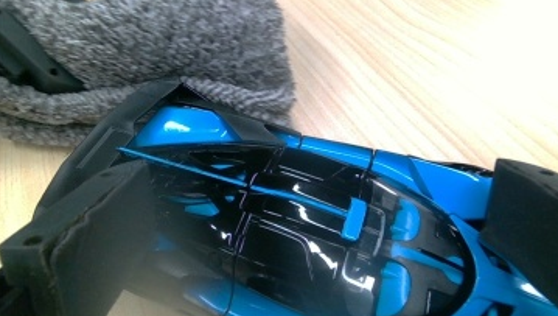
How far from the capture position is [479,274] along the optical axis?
0.266 feet

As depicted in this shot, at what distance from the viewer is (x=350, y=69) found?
0.552 feet

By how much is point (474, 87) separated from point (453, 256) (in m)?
0.100

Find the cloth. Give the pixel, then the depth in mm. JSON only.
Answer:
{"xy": [185, 36], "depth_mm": 122}

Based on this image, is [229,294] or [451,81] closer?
[229,294]

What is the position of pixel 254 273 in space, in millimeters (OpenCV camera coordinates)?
(-6, 28, 83)

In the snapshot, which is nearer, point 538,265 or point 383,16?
point 538,265

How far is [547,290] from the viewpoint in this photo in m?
0.064

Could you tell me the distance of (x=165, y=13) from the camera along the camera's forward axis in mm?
120

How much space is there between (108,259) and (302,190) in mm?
47

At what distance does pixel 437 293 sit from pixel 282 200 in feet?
0.144

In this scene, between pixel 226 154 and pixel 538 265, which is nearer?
pixel 538 265

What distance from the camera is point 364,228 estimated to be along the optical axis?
0.085 meters

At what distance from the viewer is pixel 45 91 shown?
129mm

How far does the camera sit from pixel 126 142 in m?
0.102

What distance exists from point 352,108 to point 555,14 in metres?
0.132

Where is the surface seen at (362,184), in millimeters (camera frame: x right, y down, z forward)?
(23, 7, 94)

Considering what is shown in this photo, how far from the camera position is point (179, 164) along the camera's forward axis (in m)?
0.098
